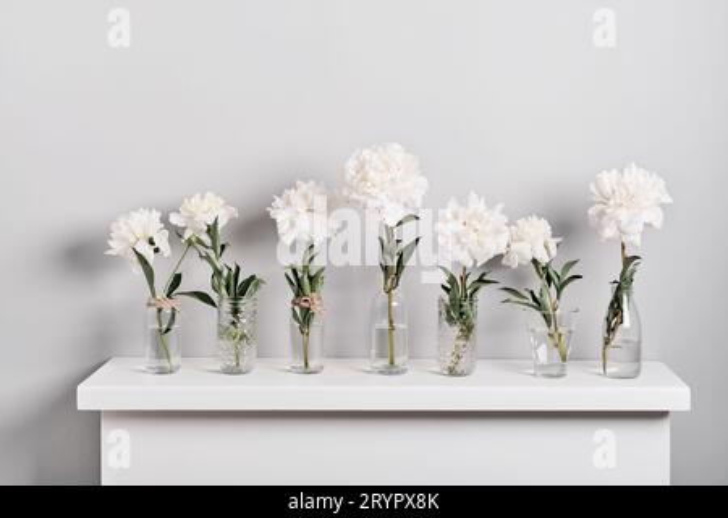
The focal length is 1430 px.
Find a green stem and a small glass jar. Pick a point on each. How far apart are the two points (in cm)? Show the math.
Green stem: at (617, 313), depth ≈ 237.7 cm
Small glass jar: at (623, 340), depth ≈ 236.9 cm
Difference in the image plane ≈ 4.6 cm
Depth difference = 237.7 - 236.9 = 0.8 cm
Total distance = √(difference in the image plane² + depth difference²) = √(4.6² + 0.8²) = 4.7 cm
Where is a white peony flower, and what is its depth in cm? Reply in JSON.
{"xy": [385, 182], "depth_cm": 229.5}
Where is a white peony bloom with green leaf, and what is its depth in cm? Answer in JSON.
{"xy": [626, 203], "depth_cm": 233.3}
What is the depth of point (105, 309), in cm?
247.6
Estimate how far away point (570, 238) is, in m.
2.470
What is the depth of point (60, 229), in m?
2.469
